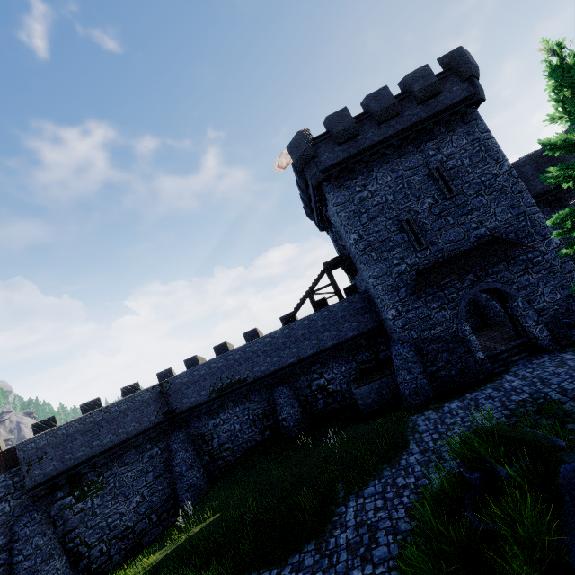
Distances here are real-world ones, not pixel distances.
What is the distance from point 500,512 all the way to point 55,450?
2227 cm

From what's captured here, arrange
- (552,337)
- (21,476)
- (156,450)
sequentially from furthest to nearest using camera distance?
1. (156,450)
2. (21,476)
3. (552,337)

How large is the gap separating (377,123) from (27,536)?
29910 millimetres

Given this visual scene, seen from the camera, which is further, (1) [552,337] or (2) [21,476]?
(2) [21,476]

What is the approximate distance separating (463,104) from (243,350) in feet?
67.3

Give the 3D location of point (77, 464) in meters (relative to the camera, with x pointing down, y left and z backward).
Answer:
(10.74, 12.76, -17.48)

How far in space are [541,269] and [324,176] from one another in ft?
42.3

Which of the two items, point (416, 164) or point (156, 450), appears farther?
point (156, 450)

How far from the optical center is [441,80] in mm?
16766

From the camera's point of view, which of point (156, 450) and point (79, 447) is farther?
point (156, 450)

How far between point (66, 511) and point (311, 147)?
26.0m

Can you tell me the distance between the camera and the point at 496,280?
1573 centimetres

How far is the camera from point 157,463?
65.6 feet

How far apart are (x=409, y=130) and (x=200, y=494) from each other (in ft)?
86.7

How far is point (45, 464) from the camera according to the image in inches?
661

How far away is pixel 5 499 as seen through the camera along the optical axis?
15.9 metres

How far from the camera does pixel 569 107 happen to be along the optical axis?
27.4 feet

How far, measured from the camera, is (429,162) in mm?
16859

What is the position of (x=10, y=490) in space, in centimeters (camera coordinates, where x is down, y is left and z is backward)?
(1132, 1549, -1606)

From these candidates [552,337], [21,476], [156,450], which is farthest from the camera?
[156,450]

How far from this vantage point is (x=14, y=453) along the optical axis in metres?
16.6

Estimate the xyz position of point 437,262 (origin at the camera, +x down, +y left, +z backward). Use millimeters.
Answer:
(-1396, -8506, -16250)

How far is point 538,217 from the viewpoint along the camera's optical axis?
618 inches
